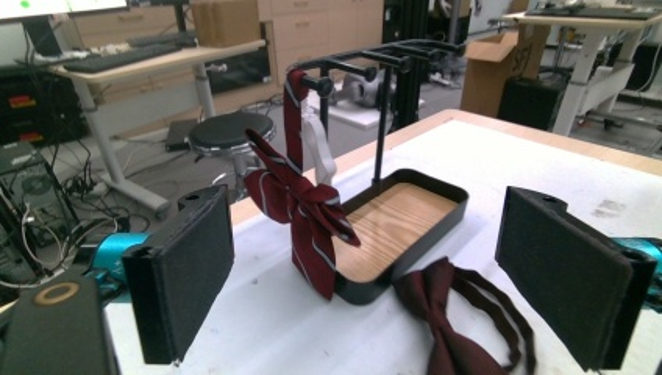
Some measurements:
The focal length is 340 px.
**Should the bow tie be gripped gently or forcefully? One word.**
Gently

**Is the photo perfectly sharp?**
No, it looks somewhat soft and grainy.

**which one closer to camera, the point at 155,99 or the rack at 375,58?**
The rack at 375,58

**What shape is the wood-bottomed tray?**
It is a rectangle with rounded corners.

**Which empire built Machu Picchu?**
The Inca Empire built Machu Picchu.

